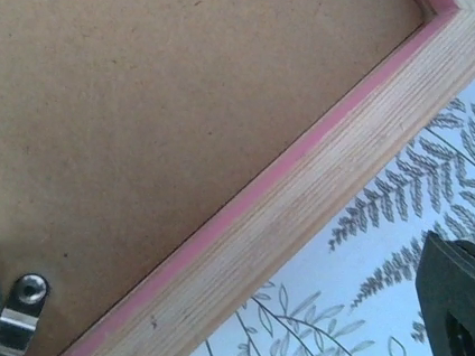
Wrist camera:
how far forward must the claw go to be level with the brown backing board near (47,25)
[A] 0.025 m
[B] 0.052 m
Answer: [A] 0.025 m
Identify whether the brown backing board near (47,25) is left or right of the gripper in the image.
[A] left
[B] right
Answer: [A] left
